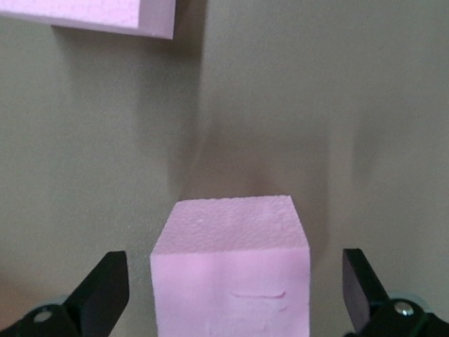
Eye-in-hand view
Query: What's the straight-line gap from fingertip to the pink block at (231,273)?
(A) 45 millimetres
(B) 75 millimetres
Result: (A) 45 millimetres
